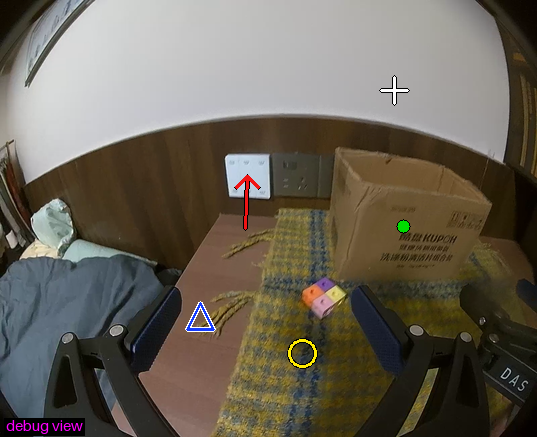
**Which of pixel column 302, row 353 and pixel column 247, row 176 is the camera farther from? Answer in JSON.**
{"value": "pixel column 247, row 176"}

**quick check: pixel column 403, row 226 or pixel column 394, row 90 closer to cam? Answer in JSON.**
{"value": "pixel column 403, row 226"}

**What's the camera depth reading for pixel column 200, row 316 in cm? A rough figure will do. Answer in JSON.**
{"value_cm": 26}

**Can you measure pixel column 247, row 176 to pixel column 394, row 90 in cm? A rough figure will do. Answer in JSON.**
{"value_cm": 35}

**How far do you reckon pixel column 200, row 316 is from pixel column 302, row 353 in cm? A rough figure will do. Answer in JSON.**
{"value_cm": 14}

